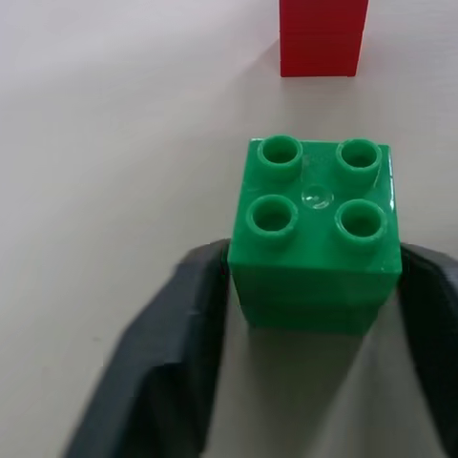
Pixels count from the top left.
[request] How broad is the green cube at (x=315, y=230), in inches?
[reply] Approx. 1.3 inches.
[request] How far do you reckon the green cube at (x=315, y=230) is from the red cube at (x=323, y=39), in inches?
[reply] Approx. 3.7 inches.
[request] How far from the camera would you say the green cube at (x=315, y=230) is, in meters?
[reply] Approx. 0.079 meters.
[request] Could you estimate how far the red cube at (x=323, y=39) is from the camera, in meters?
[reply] Approx. 0.141 meters.
